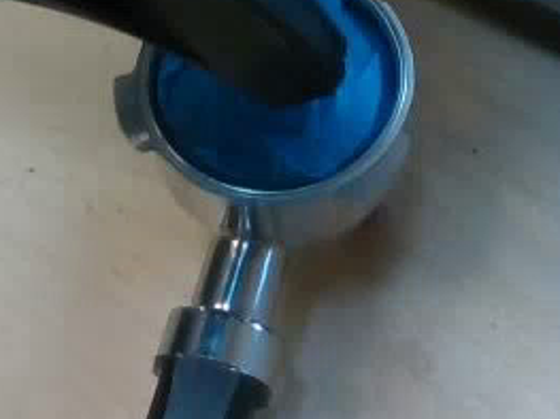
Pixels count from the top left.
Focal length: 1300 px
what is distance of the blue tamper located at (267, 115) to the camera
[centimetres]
Approximately 26.6 cm
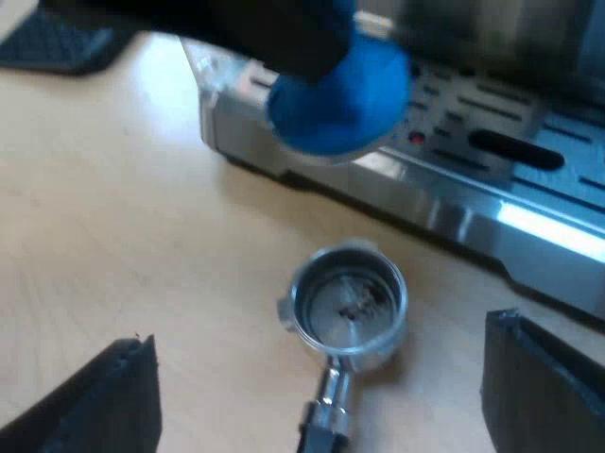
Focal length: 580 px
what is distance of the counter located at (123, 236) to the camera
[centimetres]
Approximately 41.1 cm
